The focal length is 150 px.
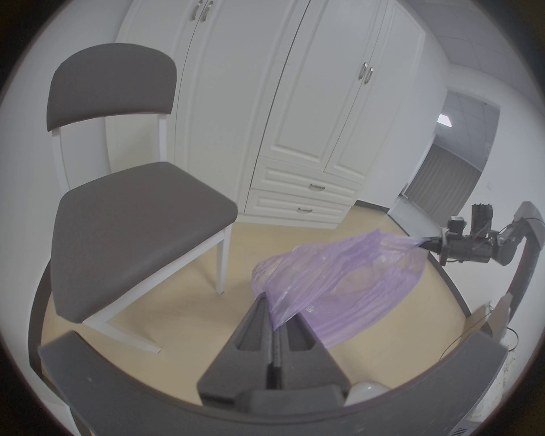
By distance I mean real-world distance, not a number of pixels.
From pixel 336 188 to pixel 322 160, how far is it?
23.1 centimetres

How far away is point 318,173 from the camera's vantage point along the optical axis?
0.819 meters

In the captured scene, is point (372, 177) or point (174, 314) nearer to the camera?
point (174, 314)

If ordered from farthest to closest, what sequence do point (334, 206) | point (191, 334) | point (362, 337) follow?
1. point (334, 206)
2. point (362, 337)
3. point (191, 334)

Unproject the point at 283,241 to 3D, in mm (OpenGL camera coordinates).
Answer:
(72, -146, -929)

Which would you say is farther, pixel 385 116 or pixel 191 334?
pixel 385 116

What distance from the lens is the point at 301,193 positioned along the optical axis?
0.889 metres

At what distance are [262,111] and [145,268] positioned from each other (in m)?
0.683

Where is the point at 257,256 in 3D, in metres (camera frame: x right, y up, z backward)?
(-0.081, -0.202, -0.780)

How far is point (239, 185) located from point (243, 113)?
14.23 inches

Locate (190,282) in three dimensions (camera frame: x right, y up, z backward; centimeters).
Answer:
(-34.9, -27.3, -55.3)

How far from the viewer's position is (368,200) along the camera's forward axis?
73.84 inches

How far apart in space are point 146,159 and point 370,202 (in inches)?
97.25

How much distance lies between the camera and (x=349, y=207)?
1.066m

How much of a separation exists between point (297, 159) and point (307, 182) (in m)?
0.165

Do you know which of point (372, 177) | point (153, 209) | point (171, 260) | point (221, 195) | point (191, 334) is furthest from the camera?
point (372, 177)

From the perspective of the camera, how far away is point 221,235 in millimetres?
345

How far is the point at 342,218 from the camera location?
3.721ft

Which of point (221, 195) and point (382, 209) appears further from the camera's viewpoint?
point (382, 209)

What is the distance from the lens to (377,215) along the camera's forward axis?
1.888 m

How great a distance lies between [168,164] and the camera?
0.397 meters

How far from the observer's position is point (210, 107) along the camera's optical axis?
19.67 inches

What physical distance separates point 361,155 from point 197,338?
1231 mm
